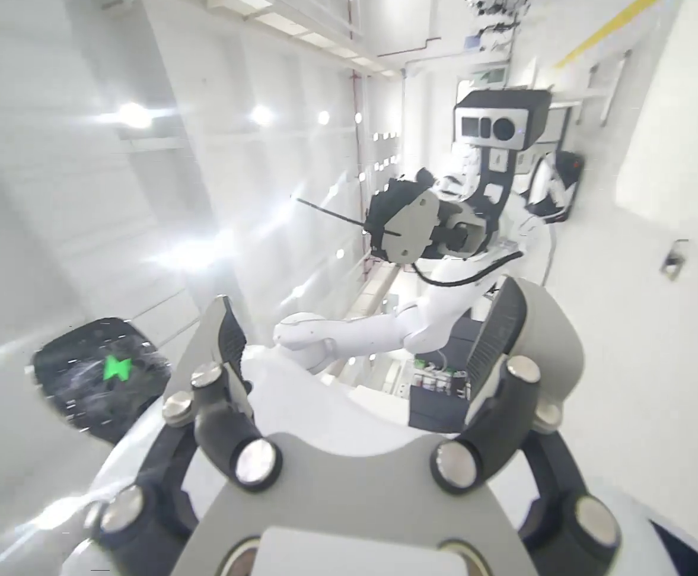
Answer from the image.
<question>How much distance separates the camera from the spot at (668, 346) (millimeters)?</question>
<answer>That's 1200 mm.</answer>
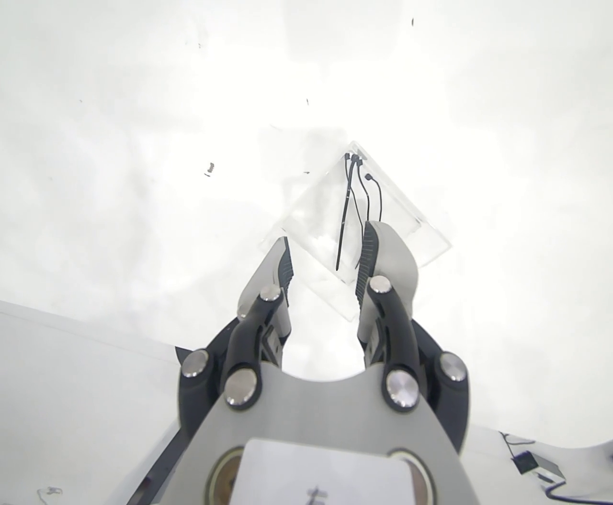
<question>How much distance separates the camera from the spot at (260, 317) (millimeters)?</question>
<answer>That's 78 mm.</answer>
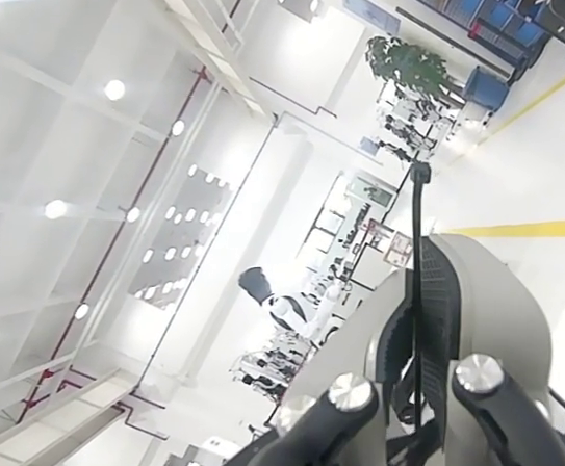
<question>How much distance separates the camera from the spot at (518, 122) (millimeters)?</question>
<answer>That's 4179 mm.</answer>
